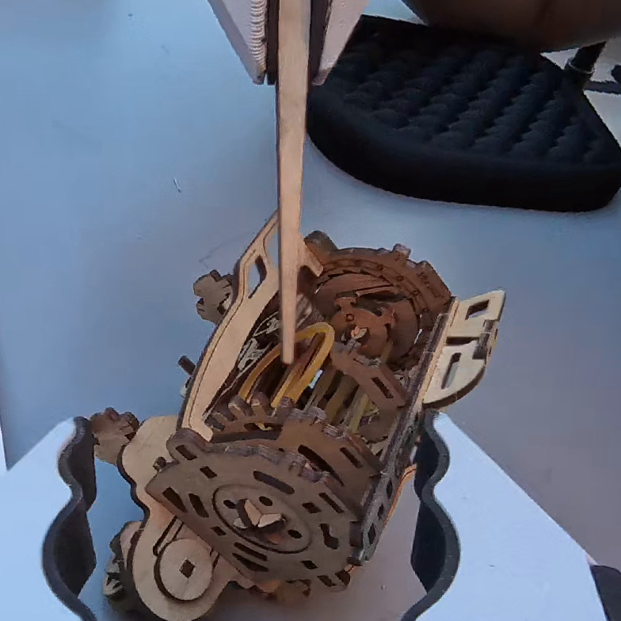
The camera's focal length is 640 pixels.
Q: Where along the depth axis is the spot at pixel (197,541), counting from the camera?
1: 274 millimetres 2: 138 millimetres
A: 2
Q: What is the true 3D distance from the spot at pixel (514,421) to the spot at pixel (197,541)?
1: 104 millimetres 2: 155 millimetres 3: 232 millimetres
A: 2
Q: Tell me the distance from the camera to the spot at pixel (514,421).
1: 123 millimetres 2: 517 millimetres 3: 1059 millimetres 4: 252 millimetres
A: 4
Q: How far into the scene is the spot at pixel (405,605), counting from the camera?
1: 182 millimetres 2: 874 millimetres 3: 307 millimetres 4: 518 millimetres
A: 1
Q: Guess how far the spot at pixel (155,36) is from the lens.
1: 1096 millimetres 2: 355 millimetres 3: 623 millimetres 4: 202 millimetres
A: 2
Q: Judging from the image, how far is the spot at pixel (155,36) from the spot at pixel (405,605)?
1: 37 millimetres 2: 297 millimetres 3: 75 millimetres 4: 149 millimetres
A: 2
